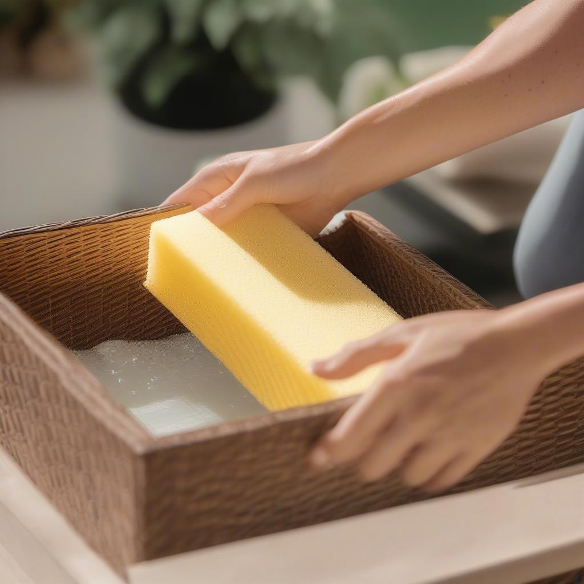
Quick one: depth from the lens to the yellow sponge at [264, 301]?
86.0 cm.
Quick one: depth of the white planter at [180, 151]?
194.6 cm.
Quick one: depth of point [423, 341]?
74.3 cm.
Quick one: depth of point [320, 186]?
97.9 cm.
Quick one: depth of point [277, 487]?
73.8 cm.
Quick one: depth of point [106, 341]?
96.6 cm.
